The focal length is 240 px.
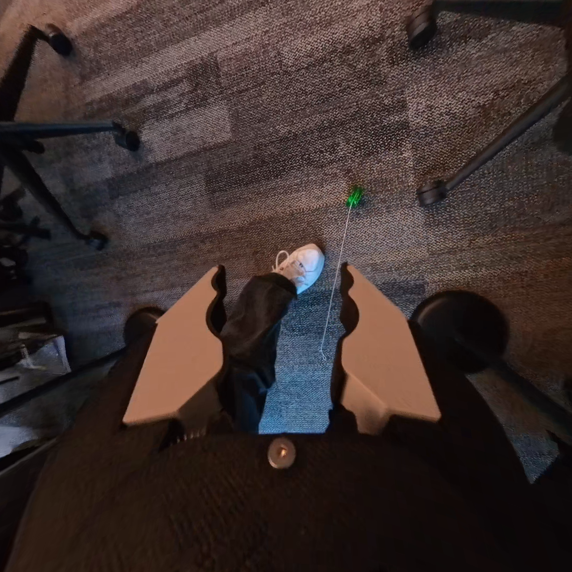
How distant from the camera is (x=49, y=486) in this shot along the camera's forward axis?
4.9cm

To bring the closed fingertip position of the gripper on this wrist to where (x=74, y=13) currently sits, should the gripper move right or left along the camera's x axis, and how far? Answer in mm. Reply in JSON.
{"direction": "left", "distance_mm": 696}

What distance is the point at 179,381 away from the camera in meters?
0.069

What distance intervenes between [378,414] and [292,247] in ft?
2.327

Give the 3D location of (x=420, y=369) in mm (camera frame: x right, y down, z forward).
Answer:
(40, 25, 72)

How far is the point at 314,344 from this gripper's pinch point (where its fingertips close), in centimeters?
67.7

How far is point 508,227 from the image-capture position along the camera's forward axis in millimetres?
622

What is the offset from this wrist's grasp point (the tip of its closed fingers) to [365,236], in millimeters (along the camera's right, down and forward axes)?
(235, -130, 550)

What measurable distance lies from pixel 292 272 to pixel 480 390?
2.147 feet

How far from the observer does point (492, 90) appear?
0.586 meters

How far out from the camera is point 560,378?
2.135 feet

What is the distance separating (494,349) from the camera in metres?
0.647

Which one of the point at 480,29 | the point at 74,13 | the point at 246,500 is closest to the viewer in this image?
the point at 246,500

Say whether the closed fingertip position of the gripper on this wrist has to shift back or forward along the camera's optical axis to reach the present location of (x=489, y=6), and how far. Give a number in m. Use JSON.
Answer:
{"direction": "forward", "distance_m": 0.316}

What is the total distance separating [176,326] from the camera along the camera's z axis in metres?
0.088

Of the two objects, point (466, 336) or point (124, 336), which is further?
point (124, 336)

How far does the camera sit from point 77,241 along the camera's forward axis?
0.935m

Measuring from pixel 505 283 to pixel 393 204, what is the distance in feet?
1.194

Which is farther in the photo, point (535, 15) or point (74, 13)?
point (74, 13)

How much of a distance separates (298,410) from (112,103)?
1.227 m

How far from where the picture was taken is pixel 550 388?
65.9 centimetres

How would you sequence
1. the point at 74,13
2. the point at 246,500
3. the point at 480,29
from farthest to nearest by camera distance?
the point at 74,13 > the point at 480,29 > the point at 246,500

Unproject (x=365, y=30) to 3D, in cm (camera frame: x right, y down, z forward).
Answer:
(20.8, -66.3, 62.3)

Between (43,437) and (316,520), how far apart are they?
1.785m

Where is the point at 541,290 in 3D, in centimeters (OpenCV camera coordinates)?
(66.8, 1.1, 62.8)

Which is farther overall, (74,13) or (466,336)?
(74,13)

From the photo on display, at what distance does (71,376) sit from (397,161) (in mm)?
1062
